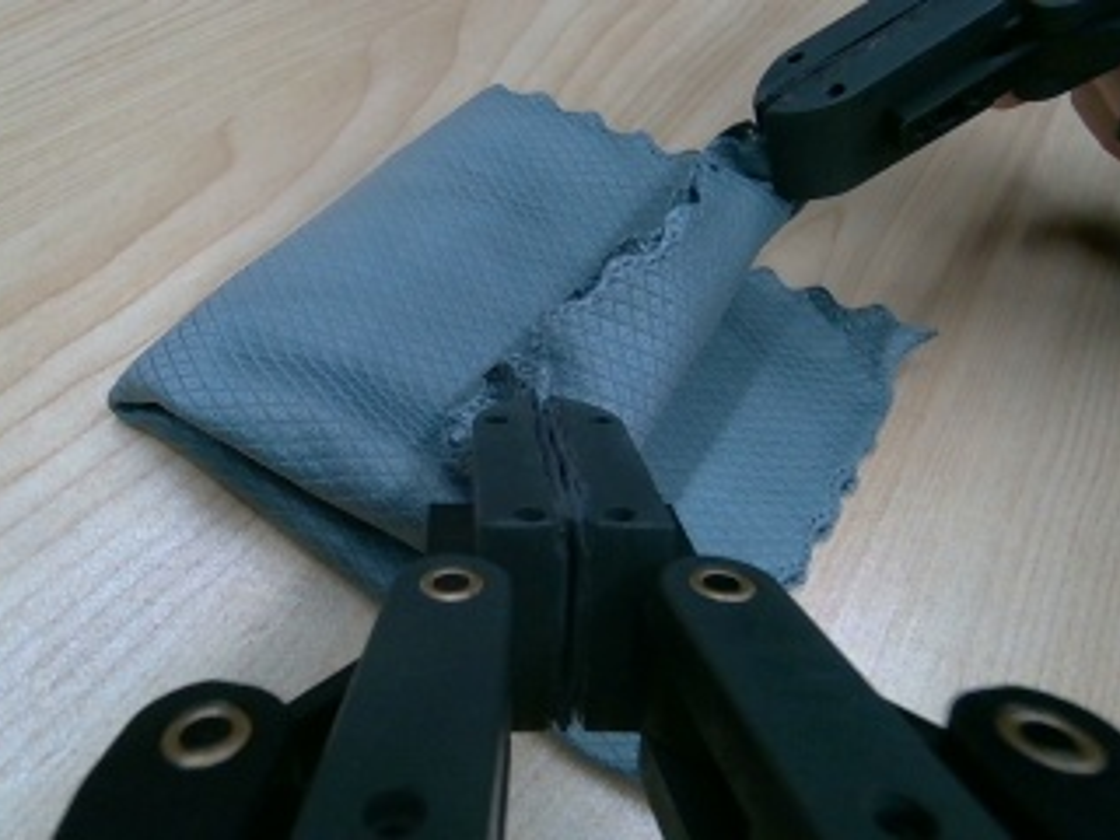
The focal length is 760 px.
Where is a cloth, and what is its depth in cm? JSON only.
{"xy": [425, 330], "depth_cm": 13.7}
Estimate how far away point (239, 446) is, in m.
0.114
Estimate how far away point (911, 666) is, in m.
0.138
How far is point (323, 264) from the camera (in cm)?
14.4
